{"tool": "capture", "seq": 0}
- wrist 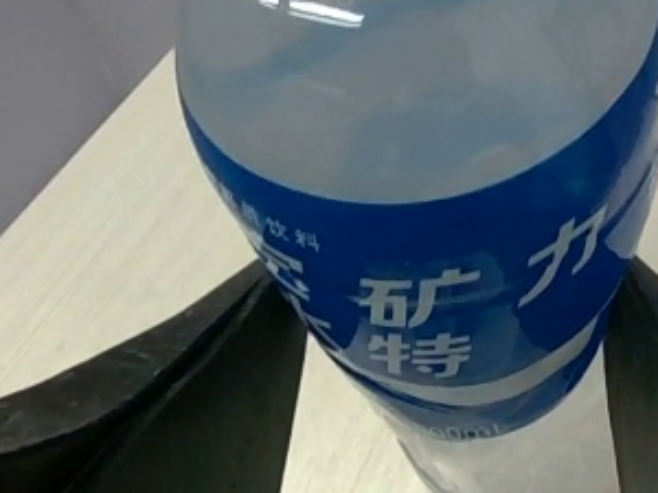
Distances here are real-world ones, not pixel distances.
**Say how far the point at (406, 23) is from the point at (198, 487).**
Around 2.1 inches, point to point.

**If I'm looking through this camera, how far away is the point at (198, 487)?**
Somewhere near 3.9 inches.

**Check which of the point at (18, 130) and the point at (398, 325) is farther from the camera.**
The farther one is the point at (18, 130).

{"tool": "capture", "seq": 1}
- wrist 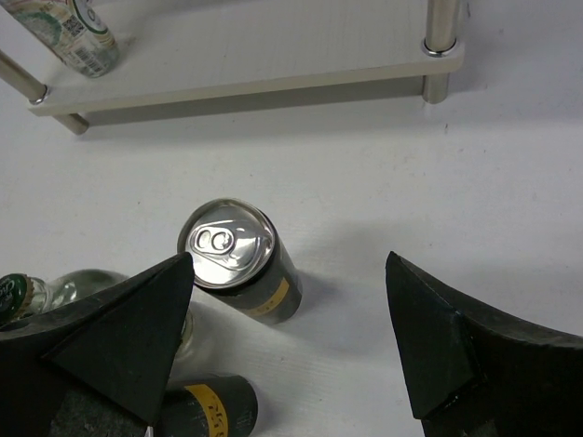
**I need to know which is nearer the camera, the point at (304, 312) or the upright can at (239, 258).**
Looks like the upright can at (239, 258).

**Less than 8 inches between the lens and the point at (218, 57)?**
No

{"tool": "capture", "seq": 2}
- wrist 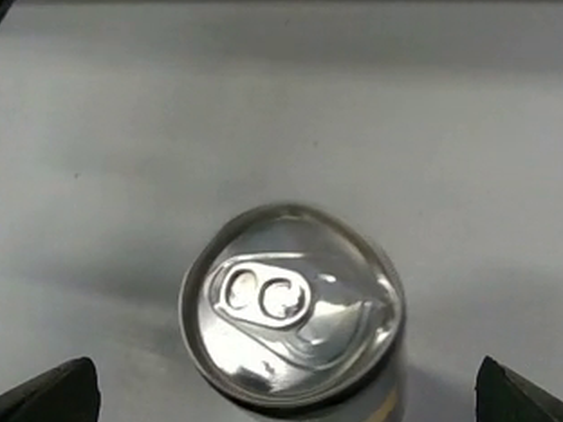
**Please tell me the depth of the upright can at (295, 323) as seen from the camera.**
About 6.8 inches.

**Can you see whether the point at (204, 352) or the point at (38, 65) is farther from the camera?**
The farther one is the point at (38, 65).

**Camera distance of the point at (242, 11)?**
Approximately 16.7 inches.

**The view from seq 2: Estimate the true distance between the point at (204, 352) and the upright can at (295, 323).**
About 1.0 inches apart.

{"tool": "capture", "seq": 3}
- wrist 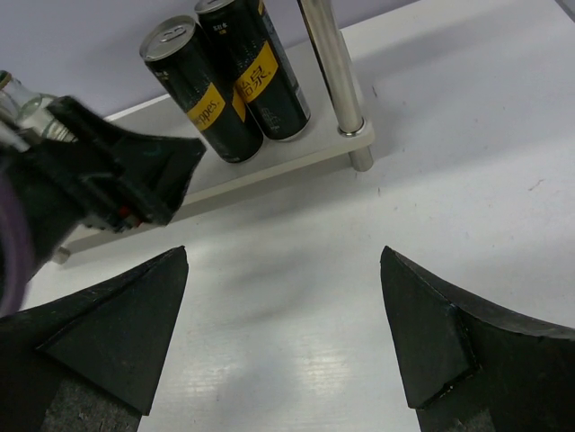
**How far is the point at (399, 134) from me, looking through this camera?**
16.8 inches, roughly.

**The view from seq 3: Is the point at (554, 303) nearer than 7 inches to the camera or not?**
No

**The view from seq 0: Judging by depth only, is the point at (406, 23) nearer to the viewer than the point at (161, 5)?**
Yes

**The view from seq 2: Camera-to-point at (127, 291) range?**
That's 14.5 inches.

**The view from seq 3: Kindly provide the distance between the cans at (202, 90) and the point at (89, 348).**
approx 10.6 inches

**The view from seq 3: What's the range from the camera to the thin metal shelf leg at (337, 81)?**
I'd say 12.3 inches.

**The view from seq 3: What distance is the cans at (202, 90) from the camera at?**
The cans at (202, 90) sit about 12.2 inches away.

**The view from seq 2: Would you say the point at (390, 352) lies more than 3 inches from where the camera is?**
Yes

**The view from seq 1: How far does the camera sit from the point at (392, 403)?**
Close to 11.0 inches.

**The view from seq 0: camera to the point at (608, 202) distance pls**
It's roughly 3.7 inches from the lens.

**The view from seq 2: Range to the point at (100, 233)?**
Looks like 15.3 inches.

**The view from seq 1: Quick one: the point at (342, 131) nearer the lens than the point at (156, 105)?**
Yes

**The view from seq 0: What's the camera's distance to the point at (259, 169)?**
The point at (259, 169) sits about 3.5 inches away.

